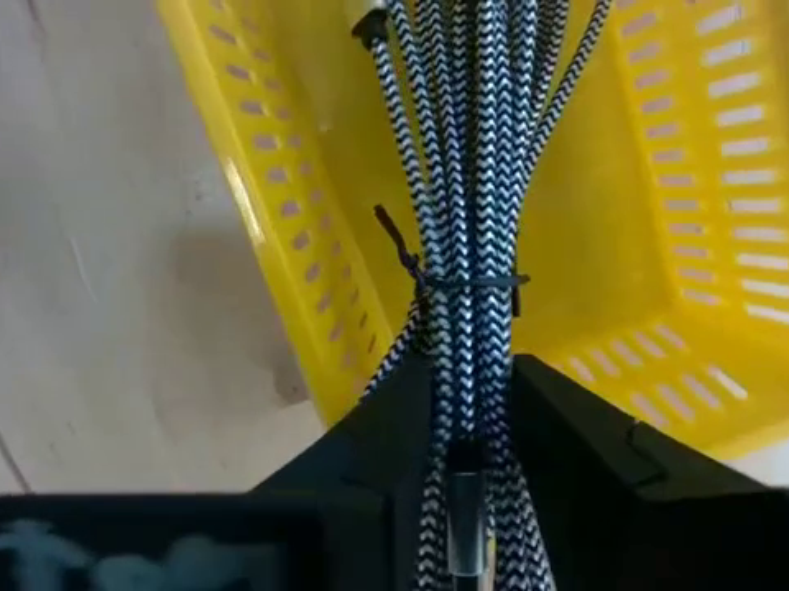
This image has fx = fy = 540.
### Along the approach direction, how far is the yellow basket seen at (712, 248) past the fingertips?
5.1 centimetres forward.

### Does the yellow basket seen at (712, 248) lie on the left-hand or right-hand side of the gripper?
Right, no doubt.

